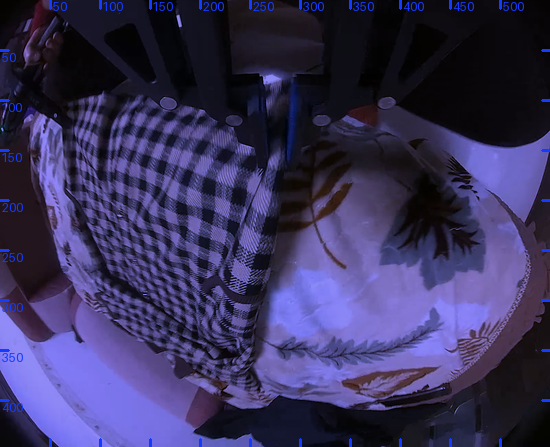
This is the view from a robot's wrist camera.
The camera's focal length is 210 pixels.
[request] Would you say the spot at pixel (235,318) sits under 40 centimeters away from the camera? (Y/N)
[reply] Y
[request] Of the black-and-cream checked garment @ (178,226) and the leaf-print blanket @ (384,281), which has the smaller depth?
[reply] the leaf-print blanket
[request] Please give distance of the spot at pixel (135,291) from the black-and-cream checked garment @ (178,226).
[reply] about 25.0 centimeters
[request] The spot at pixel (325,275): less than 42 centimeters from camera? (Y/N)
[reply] Y
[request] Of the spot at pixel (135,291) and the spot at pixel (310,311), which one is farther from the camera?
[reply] the spot at pixel (135,291)
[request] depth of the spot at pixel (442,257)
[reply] about 13.1 centimeters
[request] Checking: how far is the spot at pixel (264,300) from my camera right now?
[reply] about 21.8 centimeters
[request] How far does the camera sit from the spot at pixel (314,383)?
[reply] about 28.7 centimeters
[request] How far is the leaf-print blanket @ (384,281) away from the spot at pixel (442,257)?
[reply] about 5.5 centimeters
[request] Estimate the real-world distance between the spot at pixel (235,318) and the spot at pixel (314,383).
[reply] about 24.9 centimeters
